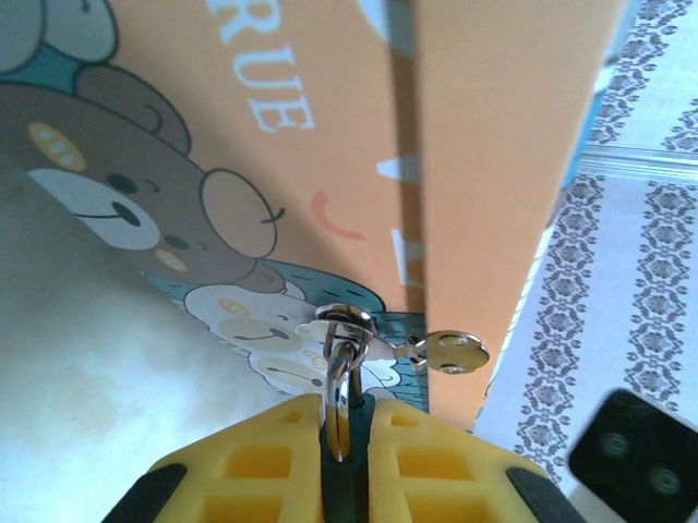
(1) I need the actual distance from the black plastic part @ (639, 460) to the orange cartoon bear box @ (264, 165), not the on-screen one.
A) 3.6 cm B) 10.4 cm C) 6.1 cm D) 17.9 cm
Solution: D) 17.9 cm
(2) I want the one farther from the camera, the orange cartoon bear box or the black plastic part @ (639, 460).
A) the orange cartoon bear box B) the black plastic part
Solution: B) the black plastic part
